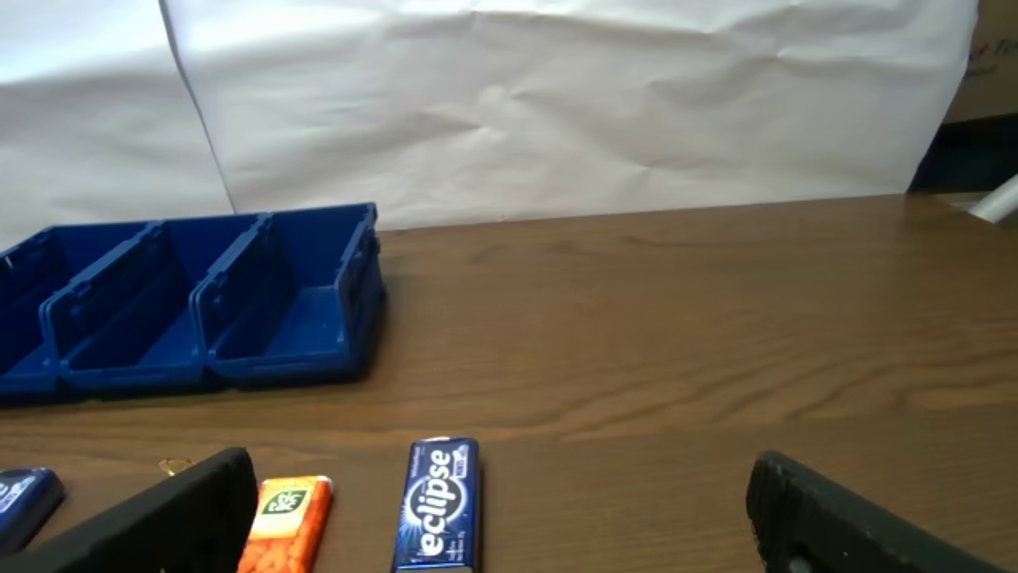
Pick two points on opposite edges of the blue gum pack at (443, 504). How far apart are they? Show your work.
Physical size: about 3.9 cm
Edges: (403, 504), (481, 504)
Apparent size = 481 - 403 = 78 px
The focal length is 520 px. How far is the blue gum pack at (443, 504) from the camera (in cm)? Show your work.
Distance from the camera = focal length * physical size / apparent size = 520 * 3.9 / 78 = 26.0 cm
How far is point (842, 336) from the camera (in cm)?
39.9
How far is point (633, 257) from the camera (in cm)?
52.8
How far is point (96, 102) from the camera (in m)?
0.52
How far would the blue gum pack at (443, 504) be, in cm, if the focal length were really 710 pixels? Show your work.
Distance from the camera = focal length * physical size / apparent size = 710 * 3.9 / 78 = 35.5 cm
